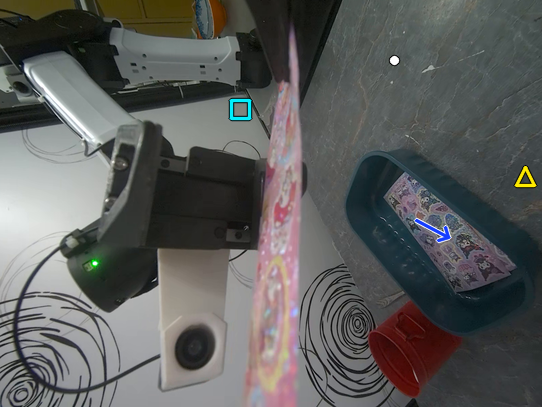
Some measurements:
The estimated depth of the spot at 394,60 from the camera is thirty-one centimetres.
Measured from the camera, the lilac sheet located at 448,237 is thirty centimetres away.
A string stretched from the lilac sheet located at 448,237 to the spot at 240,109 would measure seventy centimetres.
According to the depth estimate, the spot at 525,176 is twenty-two centimetres from the camera.
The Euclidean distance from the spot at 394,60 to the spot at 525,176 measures twenty-one centimetres.
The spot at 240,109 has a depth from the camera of seventy-nine centimetres.
